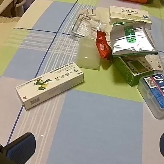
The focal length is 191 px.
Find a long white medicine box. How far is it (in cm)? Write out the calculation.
Position in the image: (50, 87)
Opposite edges: (45, 73), (56, 95)
Apparent span = √((56 − 45)² + (95 − 73)²) = 25 px
Actual span ≈ 4.5 cm
Distance from the camera = focal length × actual span ÷ apparent span = 191 × 4.5 ÷ 25 = 34.4 cm
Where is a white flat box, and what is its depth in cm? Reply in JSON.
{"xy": [130, 15], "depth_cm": 51.7}
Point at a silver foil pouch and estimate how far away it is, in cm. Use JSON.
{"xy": [131, 38], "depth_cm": 34.6}
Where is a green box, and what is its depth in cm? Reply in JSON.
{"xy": [131, 69], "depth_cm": 37.1}
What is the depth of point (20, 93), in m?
0.312
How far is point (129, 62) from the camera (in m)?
0.383
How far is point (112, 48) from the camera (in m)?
0.343
